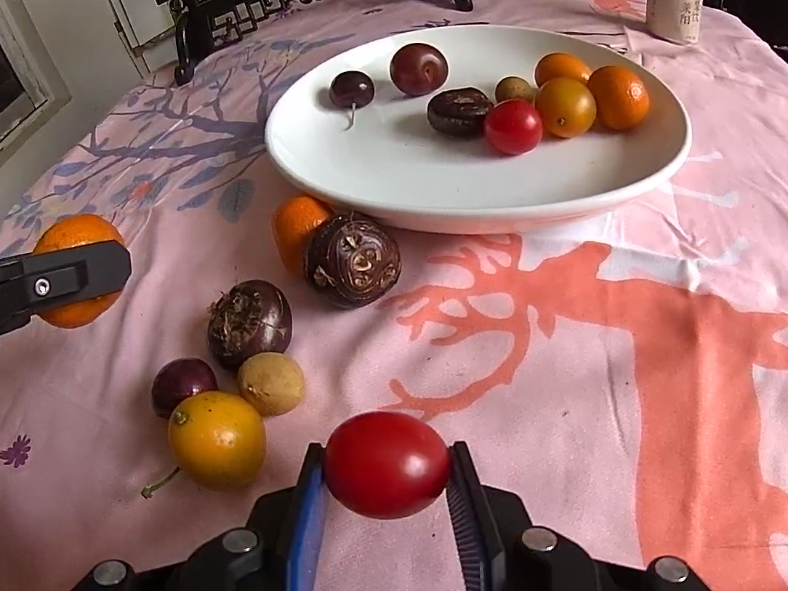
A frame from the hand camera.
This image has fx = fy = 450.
<question>To drag a cursor across this photo from the wrinkled dark fruit at (253, 316) to the red tomato at (387, 464), which way would you move the mouse, right or left?</question>
<answer>Right</answer>
<question>Stretching a string straight from the camera to each, which of the orange fruit at (621, 96) or the red tomato at (387, 464) needs less string?</question>
<answer>The red tomato</answer>
<question>If the orange fruit at (621, 96) is pushed straight away from the red tomato at (387, 464), which way does the orange fruit at (621, 96) slide in the image, right or left?</question>
<answer>Right</answer>
<question>If you stood behind the camera looking the way it points, which hand would be on the side of the orange fruit at (621, 96): right or left?</question>
<answer>Right</answer>
